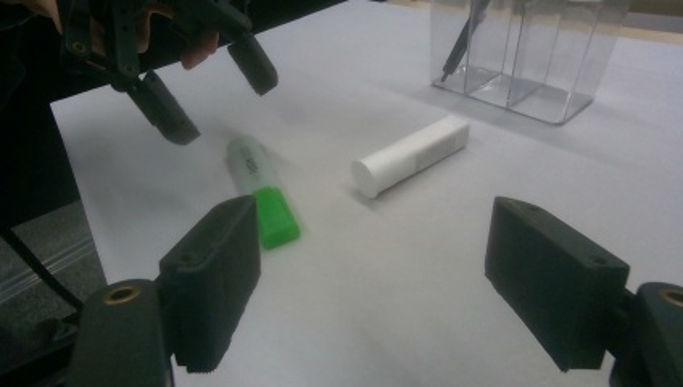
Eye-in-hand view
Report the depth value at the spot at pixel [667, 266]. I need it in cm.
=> The spot at pixel [667, 266] is at a depth of 16.7 cm.
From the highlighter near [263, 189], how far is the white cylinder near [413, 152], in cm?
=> Straight-line distance, the highlighter near [263, 189] to the white cylinder near [413, 152]: 10.1 cm.
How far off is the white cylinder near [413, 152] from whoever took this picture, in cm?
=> The white cylinder near [413, 152] is at a depth of 22.8 cm.
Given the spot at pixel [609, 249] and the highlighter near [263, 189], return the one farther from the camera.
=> Comparing the spot at pixel [609, 249] with the highlighter near [263, 189], the object at greater depth is the highlighter near [263, 189].
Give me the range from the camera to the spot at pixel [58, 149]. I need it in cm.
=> In this image, the depth of the spot at pixel [58, 149] is roughly 98.7 cm.
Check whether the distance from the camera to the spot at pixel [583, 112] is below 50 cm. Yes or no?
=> Yes
